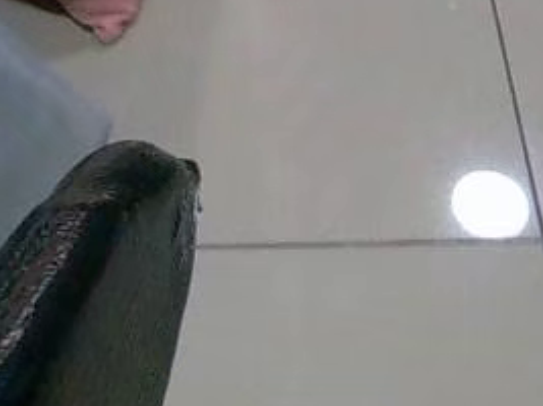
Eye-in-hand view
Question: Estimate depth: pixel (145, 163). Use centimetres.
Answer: Roughly 9.2 centimetres.

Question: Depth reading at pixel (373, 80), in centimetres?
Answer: Roughly 70.4 centimetres.

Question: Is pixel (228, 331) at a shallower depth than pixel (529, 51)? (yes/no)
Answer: Yes.

